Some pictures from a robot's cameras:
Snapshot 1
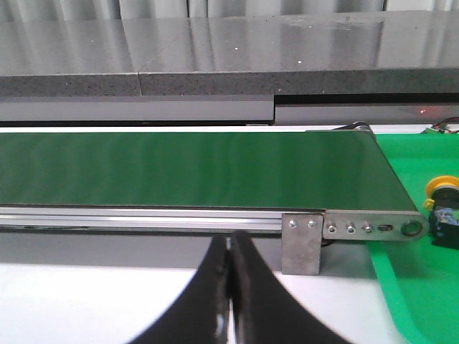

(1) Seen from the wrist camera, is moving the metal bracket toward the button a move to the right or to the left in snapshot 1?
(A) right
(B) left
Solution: A
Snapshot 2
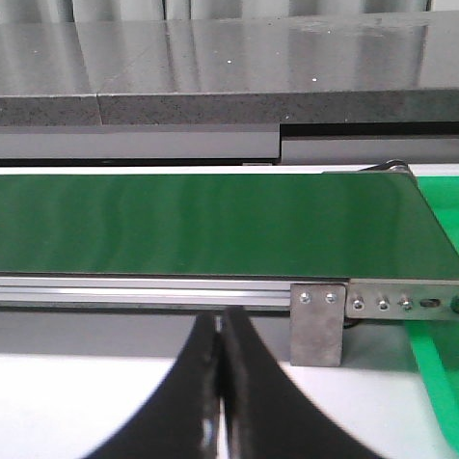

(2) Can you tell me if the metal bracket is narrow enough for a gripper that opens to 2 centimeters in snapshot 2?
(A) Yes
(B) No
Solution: B
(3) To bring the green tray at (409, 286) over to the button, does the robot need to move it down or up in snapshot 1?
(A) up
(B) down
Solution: A
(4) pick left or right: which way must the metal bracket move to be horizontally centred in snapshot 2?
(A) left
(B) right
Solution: A
